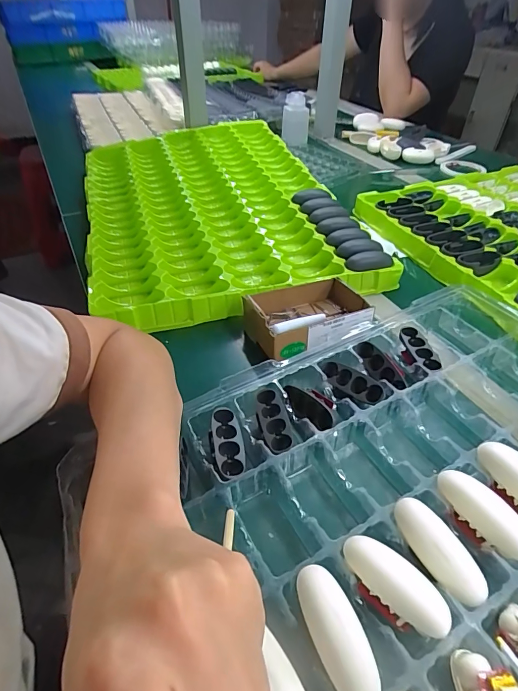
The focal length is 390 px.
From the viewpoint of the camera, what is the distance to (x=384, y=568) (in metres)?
0.23

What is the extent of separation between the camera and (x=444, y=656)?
0.720 feet

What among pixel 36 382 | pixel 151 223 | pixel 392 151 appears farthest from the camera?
pixel 392 151

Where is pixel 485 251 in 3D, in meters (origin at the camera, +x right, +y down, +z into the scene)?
(0.318, -0.132, 0.547)

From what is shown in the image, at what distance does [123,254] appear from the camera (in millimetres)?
542

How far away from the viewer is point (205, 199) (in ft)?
2.13

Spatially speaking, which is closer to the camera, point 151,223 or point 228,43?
point 151,223

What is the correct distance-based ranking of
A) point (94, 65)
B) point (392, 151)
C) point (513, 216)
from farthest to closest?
point (94, 65) > point (392, 151) > point (513, 216)

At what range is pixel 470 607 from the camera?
0.23 metres

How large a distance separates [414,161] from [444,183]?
20.0 cm

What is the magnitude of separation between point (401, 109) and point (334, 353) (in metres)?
1.19

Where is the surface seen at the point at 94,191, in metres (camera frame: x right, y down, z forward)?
(-0.283, -0.264, 0.669)

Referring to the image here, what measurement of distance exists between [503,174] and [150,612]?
3.017ft

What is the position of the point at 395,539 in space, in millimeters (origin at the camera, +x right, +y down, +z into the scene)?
(90, 128, 257)

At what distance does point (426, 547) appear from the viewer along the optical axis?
24.3 centimetres

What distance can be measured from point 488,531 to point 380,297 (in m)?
0.31

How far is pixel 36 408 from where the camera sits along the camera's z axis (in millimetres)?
252

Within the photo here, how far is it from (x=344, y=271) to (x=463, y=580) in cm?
34.6

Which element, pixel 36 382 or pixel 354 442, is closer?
pixel 36 382

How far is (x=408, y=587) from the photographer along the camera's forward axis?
22.7cm

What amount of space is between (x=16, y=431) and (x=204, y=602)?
0.660ft

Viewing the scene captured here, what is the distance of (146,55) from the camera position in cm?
158.4

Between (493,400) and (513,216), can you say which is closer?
(493,400)
